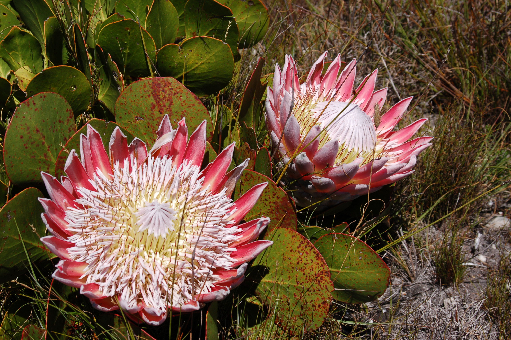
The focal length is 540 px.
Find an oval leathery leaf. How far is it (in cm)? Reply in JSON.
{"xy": [292, 281], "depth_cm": 47.9}
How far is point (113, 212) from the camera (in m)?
0.42
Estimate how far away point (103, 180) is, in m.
0.44
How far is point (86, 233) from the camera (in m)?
0.41
